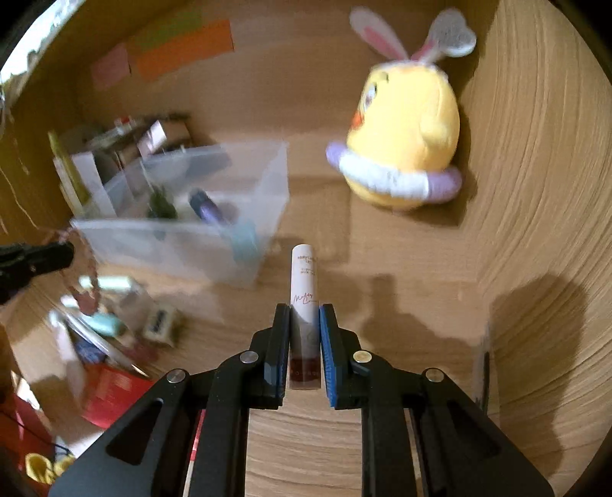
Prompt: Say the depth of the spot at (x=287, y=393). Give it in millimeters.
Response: Approximately 142 mm.

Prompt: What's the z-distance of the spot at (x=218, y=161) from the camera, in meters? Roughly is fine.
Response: Roughly 0.28 m.

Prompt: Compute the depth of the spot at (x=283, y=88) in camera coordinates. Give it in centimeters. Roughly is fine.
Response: Depth: 30 cm.

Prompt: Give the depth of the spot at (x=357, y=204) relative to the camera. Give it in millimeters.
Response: Estimated at 285 mm.

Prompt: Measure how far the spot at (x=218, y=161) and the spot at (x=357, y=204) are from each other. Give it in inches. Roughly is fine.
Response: It's about 7 in.

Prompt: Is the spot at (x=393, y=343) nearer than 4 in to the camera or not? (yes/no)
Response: no

